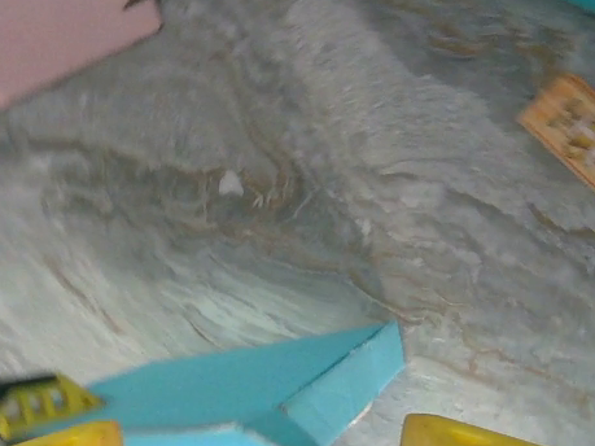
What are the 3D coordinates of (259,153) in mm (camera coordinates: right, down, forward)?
(-26, -46, 344)

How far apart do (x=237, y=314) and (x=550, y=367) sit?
0.632ft

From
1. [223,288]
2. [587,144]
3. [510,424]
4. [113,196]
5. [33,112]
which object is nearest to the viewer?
[587,144]

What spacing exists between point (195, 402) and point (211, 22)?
268mm

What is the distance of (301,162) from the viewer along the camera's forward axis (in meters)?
0.328

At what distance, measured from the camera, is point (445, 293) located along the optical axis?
11.15 inches

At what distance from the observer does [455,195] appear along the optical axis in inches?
11.08

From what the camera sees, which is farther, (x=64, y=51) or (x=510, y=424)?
(x=64, y=51)

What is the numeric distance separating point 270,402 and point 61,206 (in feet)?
1.135

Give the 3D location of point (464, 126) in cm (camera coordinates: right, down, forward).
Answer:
(8.8, -5.1, 28.0)

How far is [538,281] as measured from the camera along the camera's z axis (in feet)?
0.857

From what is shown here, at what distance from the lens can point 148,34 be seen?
39.3 centimetres

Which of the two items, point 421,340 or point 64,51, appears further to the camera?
point 64,51

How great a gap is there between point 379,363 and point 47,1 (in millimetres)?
409

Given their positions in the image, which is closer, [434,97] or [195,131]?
[434,97]

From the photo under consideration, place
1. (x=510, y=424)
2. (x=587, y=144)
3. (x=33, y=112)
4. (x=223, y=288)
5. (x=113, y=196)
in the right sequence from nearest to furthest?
(x=587, y=144), (x=510, y=424), (x=223, y=288), (x=113, y=196), (x=33, y=112)

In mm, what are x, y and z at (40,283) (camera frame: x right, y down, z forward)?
(-248, 58, 467)

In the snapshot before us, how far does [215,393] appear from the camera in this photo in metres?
0.222

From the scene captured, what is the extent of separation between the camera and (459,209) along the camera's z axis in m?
0.280

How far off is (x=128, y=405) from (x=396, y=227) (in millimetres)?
175

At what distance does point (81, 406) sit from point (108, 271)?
0.177m

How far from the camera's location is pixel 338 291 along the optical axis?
0.314 metres

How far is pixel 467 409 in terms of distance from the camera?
0.907 feet
